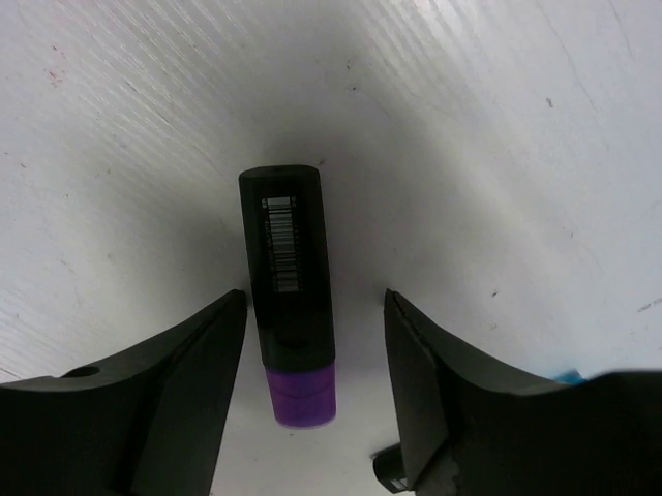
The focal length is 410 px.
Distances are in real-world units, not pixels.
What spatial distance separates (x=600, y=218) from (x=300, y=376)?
4.58 inches

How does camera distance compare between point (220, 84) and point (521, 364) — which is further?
point (521, 364)

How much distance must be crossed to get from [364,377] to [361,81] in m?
0.118

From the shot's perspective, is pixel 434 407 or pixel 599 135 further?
pixel 599 135

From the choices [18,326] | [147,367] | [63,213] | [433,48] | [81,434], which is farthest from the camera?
[18,326]

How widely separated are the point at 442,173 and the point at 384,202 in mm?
20

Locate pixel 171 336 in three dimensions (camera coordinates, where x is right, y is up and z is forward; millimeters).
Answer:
(-39, -20, 98)

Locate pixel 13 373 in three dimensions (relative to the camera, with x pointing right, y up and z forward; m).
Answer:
(-0.133, -0.050, 0.168)

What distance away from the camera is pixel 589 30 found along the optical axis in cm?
10.6

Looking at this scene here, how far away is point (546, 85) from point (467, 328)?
9.0 centimetres

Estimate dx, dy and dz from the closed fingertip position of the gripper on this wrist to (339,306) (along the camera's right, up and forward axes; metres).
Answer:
(0.009, -0.003, 0.003)

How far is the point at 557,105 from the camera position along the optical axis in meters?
0.116

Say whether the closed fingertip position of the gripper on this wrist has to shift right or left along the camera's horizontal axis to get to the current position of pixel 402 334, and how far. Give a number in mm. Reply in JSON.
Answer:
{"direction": "right", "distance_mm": 26}

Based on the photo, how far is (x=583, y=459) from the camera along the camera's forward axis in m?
0.039

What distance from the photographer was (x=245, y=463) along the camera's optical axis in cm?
20.4

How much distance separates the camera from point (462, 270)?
14.5cm

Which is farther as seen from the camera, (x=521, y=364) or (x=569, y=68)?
(x=521, y=364)

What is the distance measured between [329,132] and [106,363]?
3.23 inches

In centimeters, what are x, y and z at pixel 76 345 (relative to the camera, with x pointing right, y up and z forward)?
(-10.2, -3.7, 16.0)

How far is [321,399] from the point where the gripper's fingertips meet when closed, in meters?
0.039

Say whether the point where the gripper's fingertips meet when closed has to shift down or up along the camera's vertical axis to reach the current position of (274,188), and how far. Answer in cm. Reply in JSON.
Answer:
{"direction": "up", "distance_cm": 3.5}

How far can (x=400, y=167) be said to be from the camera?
0.124 m

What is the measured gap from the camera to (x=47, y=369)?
16.7 cm

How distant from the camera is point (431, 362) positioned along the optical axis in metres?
0.083

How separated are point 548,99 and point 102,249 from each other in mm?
148

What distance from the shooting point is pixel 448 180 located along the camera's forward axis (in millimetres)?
127

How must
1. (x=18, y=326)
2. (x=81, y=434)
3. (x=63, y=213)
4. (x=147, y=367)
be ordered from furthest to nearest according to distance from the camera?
1. (x=18, y=326)
2. (x=63, y=213)
3. (x=147, y=367)
4. (x=81, y=434)
